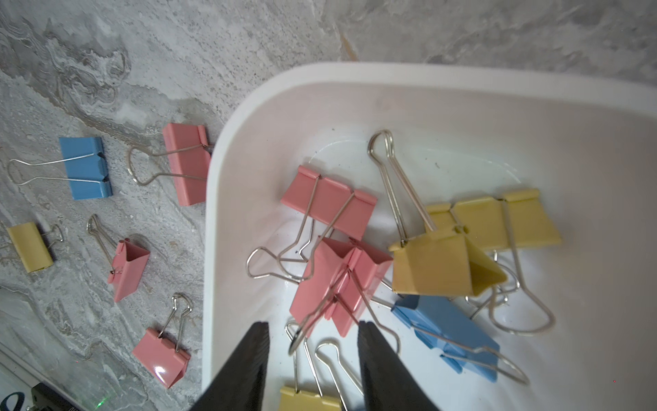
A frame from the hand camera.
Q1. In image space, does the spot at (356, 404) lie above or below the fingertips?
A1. below

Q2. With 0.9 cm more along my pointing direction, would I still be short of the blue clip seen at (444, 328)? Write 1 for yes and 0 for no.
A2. 1

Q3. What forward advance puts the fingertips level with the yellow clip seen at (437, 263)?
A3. 1.9 cm

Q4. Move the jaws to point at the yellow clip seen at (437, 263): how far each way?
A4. right 5.4 cm, then up 1.9 cm

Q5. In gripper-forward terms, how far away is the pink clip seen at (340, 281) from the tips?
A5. 3.2 cm

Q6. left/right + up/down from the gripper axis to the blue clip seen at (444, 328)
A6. right 6.8 cm, then down 2.2 cm

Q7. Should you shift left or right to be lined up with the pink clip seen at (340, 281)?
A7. right

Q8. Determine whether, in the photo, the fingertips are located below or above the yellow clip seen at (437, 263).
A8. below

